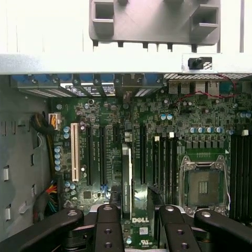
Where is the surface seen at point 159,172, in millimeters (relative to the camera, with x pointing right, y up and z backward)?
(52, -72, -317)

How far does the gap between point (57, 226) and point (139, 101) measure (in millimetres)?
248

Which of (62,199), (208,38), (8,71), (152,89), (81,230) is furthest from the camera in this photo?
(208,38)

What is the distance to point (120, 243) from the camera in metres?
0.075

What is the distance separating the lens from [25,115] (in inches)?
9.30

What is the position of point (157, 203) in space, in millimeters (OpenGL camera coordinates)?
(19, -46, -122)

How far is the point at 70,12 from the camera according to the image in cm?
32.4

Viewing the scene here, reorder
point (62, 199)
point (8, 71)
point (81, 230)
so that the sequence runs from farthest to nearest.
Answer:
point (62, 199) > point (8, 71) > point (81, 230)

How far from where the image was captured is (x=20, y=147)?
0.223m

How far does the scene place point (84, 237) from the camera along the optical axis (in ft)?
0.305

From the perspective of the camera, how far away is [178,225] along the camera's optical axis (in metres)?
0.088

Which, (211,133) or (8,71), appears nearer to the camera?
(8,71)

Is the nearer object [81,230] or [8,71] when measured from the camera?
[81,230]

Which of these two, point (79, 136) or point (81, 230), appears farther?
point (79, 136)

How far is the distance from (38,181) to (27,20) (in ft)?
0.813

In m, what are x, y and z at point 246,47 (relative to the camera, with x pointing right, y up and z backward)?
(0.199, 0.129, -0.340)

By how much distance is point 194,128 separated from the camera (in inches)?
12.52

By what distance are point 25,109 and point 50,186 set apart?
0.110 m

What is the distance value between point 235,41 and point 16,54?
332 mm

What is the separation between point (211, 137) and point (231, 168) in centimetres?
5.9

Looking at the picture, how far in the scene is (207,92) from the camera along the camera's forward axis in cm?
29.0

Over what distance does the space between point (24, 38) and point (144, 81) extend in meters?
0.232

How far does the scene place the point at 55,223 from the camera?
88 mm
